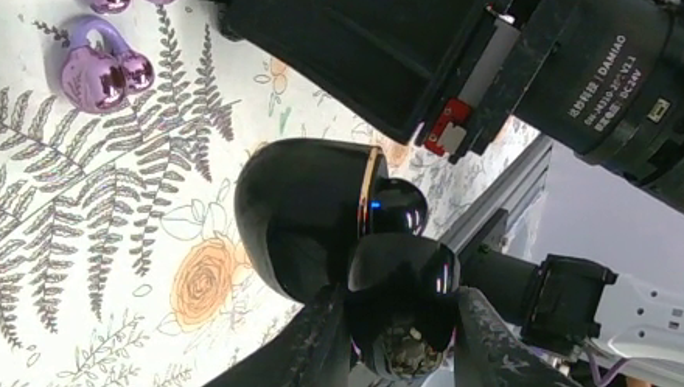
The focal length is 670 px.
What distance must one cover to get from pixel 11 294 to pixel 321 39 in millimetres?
124

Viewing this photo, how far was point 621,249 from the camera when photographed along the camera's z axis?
0.89m

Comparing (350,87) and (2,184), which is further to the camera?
(350,87)

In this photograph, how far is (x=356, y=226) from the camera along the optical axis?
128 mm

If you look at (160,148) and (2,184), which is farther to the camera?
(160,148)

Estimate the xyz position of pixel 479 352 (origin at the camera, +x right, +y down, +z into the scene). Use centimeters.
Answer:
(2.1, 2.4, 10.0)

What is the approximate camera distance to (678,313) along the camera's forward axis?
0.50 metres

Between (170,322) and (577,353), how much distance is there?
1.355ft

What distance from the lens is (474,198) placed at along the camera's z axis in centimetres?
62.2

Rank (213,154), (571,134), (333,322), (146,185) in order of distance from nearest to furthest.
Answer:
(333,322) → (571,134) → (146,185) → (213,154)

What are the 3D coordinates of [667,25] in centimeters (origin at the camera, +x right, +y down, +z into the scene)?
(10.5, -5.4, 20.6)

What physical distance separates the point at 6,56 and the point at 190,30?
70 millimetres

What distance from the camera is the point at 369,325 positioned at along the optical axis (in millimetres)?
125

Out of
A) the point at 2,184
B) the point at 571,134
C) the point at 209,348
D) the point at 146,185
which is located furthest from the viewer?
the point at 209,348

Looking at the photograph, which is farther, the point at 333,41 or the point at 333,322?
the point at 333,41

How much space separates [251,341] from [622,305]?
34.8cm

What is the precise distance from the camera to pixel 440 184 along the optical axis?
0.53 meters

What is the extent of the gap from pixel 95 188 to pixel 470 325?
15.1cm

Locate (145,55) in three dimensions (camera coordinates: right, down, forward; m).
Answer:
(-0.063, -0.045, 0.227)

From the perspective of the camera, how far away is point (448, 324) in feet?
0.41

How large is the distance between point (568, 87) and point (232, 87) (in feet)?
0.43

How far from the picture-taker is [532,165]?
0.80 meters

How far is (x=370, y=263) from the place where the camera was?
0.12 metres
